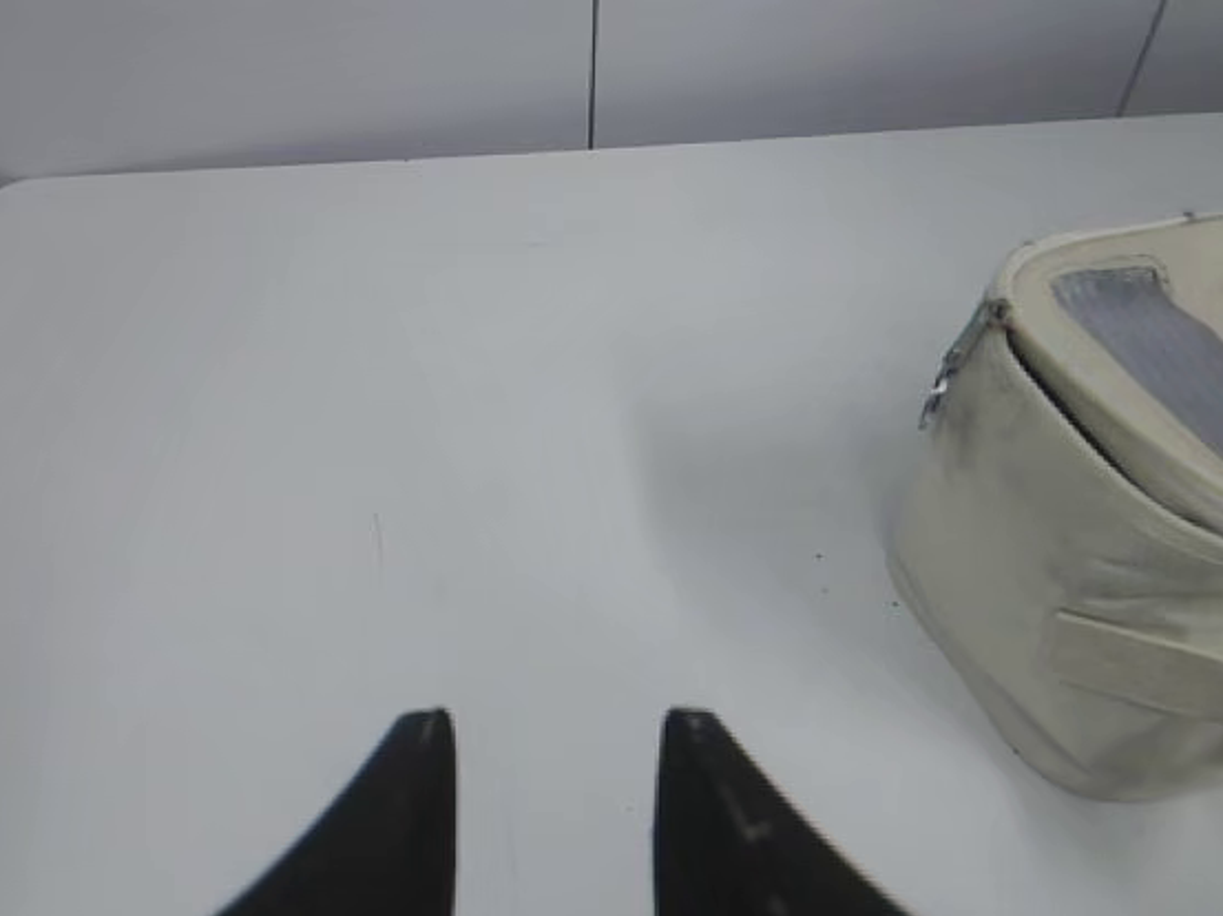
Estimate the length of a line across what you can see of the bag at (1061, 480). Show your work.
Physical span ≈ 19.4 cm
Edges: (1061, 235), (1061, 786)
Span in pixels = 786 − 235 = 551 px
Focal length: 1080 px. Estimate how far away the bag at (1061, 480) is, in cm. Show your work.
Distance = focal length × physical span / span in pixels = 1080 × 19.4 / 551 = 38.0 cm
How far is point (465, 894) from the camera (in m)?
0.369
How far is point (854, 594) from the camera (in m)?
0.456
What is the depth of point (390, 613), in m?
0.451
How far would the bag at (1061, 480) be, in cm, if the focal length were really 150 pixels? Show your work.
Distance = focal length × physical span / span in pixels = 150 × 19.4 / 551 = 5.3 cm
